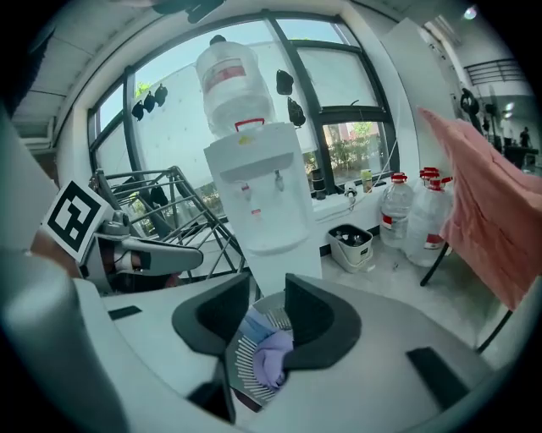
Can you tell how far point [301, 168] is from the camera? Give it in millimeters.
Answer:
About 387 millimeters.
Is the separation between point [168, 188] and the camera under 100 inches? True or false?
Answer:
True.
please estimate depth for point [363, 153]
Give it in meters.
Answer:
About 1.050 meters.
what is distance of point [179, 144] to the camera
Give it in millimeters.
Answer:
About 926 millimeters.
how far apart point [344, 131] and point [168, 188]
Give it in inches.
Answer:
About 68.9 inches.
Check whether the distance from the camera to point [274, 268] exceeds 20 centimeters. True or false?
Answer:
True.
